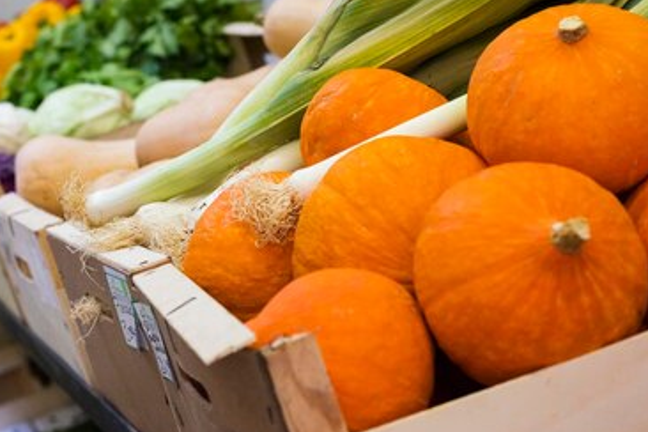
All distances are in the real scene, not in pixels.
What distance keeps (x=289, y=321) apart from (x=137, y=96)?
165 centimetres

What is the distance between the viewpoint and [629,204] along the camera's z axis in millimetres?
1023

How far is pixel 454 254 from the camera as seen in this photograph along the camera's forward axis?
0.88m

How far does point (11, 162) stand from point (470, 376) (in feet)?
4.67

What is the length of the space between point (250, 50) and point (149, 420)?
157 centimetres

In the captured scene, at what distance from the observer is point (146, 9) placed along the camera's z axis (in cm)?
281

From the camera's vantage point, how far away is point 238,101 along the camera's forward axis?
5.73 ft

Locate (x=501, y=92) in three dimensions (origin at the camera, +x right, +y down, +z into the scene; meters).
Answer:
(0.14, -0.10, 1.00)

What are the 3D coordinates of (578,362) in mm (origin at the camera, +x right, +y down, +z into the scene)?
(169, 98, 829)

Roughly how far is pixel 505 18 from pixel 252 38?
1.44 metres

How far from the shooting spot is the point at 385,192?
0.98m

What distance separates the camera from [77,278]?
129 cm

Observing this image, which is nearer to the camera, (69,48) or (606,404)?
(606,404)

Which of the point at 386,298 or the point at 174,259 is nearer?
the point at 386,298

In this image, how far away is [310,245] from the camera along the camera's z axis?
3.29 ft

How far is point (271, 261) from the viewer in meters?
1.07

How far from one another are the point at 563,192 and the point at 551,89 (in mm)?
117

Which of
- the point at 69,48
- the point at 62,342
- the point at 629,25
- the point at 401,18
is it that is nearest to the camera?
the point at 629,25

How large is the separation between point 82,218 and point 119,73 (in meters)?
1.14

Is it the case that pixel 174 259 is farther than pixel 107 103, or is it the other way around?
pixel 107 103

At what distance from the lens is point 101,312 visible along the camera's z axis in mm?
1235

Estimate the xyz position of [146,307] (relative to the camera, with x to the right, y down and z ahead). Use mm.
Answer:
(-147, 76, 1011)

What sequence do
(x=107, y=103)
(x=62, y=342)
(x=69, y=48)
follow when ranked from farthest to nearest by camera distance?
1. (x=69, y=48)
2. (x=107, y=103)
3. (x=62, y=342)
